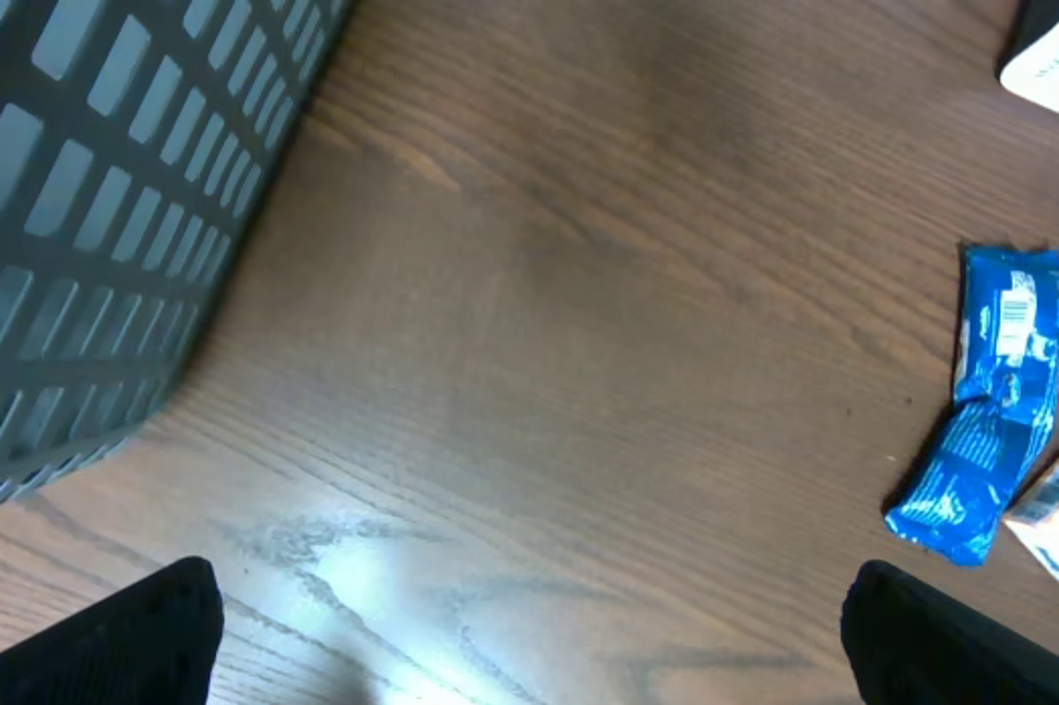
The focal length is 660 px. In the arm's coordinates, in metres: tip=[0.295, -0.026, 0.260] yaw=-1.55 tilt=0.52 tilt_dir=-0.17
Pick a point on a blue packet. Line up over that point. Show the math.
Blue packet: pixel (997, 433)
Spot straight below the gripper: (471, 449)
Offset right in the picture ~ 0.297 m
Offset up in the picture ~ 0.012 m
Picture right, in the arm's axes = (cos(yaw), sin(yaw)) = (cos(-1.55), sin(-1.55)) = (0.021, -1.000)
Picture up, in the arm's axes = (-sin(yaw), cos(yaw)) = (1.000, 0.021)
Move = offset right * picture right + offset up * picture up = 0.297 * (0.021, -1.000) + 0.012 * (1.000, 0.021) = (0.018, -0.297) m
New position = tip + move = (0.295, -0.026) + (0.018, -0.297) = (0.313, -0.323) m
Distance to move = sqrt(0.018**2 + (-0.297)**2) = 0.298 m
Already lined up (within 0.02 m)? 0.298 >= 0.02, so no
